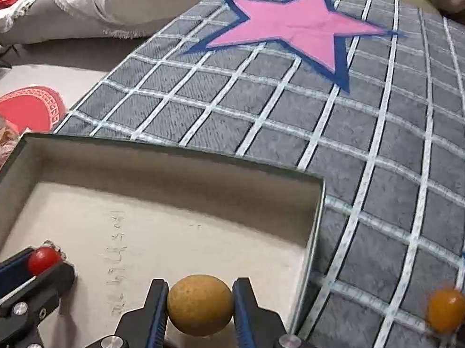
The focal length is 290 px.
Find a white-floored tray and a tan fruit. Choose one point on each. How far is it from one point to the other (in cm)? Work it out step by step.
White-floored tray: at (134, 214), depth ≈ 16.8 cm
Tan fruit: at (199, 303), depth ≈ 10.4 cm
Offset across the image ≈ 5.1 cm
Depth offset = 16.8 - 10.4 = 6.4 cm
Total distance = √(offset across the image² + depth offset²) = √(5.1² + 6.4²) = 8.2 cm
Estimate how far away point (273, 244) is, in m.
0.144
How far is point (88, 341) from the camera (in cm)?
13.9
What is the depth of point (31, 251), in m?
0.151
